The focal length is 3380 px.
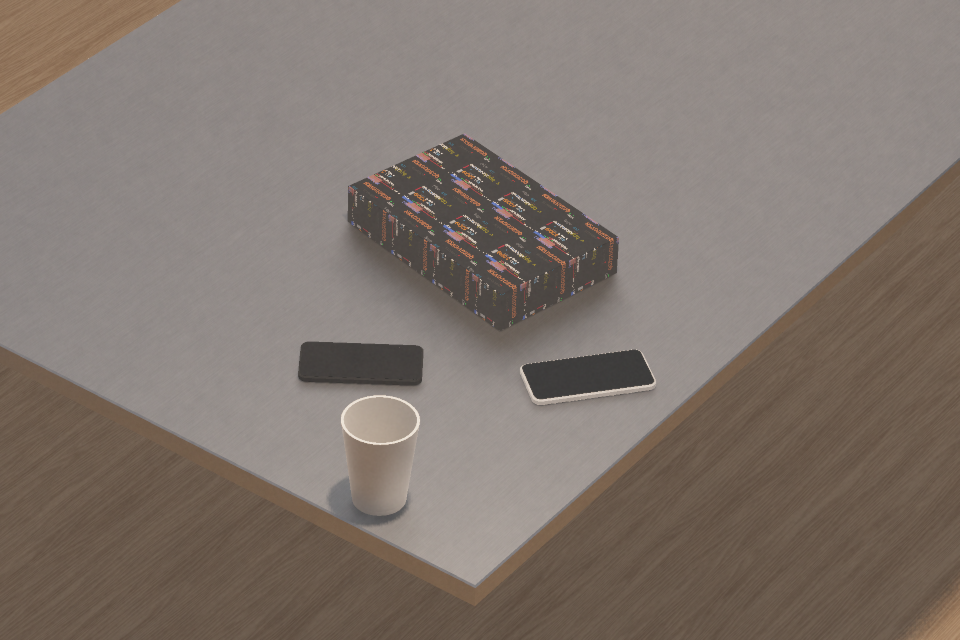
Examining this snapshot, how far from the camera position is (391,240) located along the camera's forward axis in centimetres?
411.1

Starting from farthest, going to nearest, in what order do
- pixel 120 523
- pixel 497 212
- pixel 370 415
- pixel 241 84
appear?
1. pixel 120 523
2. pixel 241 84
3. pixel 497 212
4. pixel 370 415

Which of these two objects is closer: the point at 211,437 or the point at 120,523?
the point at 211,437

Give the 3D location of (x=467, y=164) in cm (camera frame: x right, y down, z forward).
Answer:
(-1.5, -19.2, 418.5)

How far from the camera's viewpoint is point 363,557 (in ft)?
16.193

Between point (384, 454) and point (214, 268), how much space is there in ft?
1.711

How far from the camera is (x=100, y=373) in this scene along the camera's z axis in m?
3.916

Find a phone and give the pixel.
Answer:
(361, 363)

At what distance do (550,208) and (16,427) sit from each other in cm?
133.9

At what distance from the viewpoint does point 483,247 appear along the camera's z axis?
4.045 meters

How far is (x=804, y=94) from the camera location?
4.436 metres

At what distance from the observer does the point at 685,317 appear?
158.93 inches

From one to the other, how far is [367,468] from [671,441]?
155.1 centimetres

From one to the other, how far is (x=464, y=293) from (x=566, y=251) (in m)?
0.133

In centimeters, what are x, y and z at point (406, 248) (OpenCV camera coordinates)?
(-8.9, -8.7, 409.2)

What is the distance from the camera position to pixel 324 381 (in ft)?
12.837

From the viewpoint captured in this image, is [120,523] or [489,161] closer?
[489,161]

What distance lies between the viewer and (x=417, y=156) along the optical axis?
4.196 m

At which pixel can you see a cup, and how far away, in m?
[379, 452], 3.659 m
